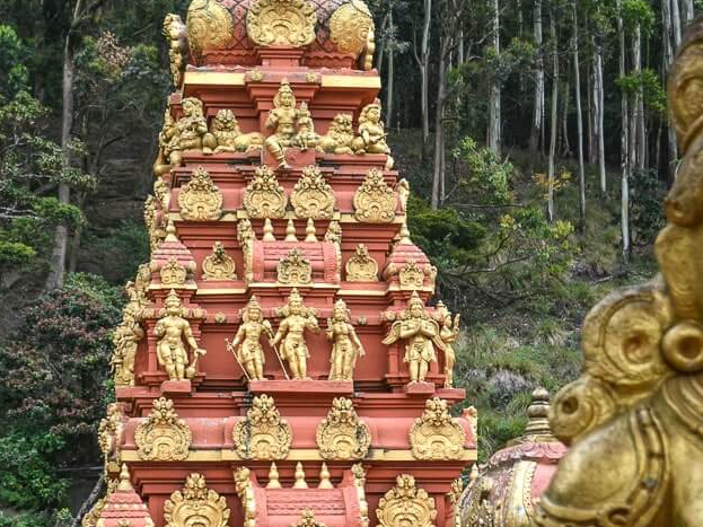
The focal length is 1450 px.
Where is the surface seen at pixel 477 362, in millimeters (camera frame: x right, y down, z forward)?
(2547, 2008, 29496)

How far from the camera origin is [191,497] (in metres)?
13.8

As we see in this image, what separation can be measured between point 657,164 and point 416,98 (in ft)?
22.5

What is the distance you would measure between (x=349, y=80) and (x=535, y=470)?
875 centimetres

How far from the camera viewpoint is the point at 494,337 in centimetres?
3046

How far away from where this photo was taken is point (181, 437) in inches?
542

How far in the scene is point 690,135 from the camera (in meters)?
2.73

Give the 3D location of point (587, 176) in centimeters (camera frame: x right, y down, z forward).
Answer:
(624, -230, 3899)

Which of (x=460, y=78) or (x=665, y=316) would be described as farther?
(x=460, y=78)

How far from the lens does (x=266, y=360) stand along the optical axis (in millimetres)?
14514

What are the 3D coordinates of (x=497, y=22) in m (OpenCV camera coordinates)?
(3.63, -6.03, 36.70)

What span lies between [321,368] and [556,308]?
18551 millimetres

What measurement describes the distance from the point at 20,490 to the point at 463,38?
17.5 meters

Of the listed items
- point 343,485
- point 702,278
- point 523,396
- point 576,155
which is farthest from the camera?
point 576,155

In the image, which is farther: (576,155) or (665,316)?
(576,155)

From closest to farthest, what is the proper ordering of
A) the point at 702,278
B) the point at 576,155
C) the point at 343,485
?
the point at 702,278, the point at 343,485, the point at 576,155

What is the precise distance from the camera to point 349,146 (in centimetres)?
1577

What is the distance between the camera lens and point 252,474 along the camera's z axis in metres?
13.8

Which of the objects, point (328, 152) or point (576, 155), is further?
point (576, 155)

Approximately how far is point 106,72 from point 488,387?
1066 cm

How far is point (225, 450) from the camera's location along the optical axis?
45.4 feet

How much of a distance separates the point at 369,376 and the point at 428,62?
23.4 metres

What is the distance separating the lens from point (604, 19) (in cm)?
3563
